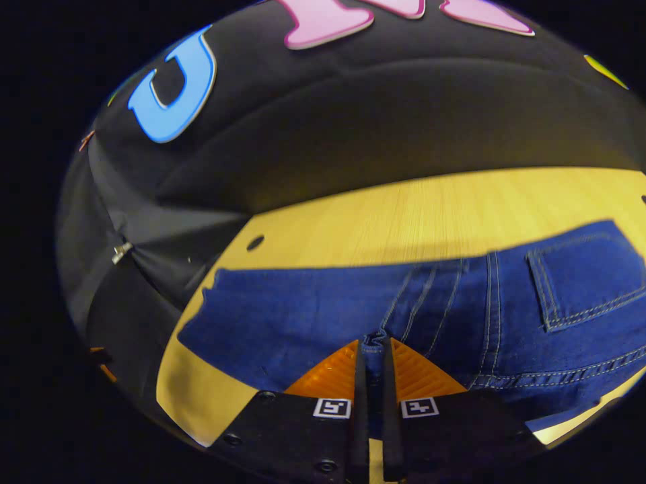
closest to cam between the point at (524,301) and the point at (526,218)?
the point at (524,301)
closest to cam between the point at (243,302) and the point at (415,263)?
the point at (415,263)
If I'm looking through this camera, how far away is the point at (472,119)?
approx. 0.209 m
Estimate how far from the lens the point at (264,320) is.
approx. 0.278 m
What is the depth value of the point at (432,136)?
approx. 0.259 m
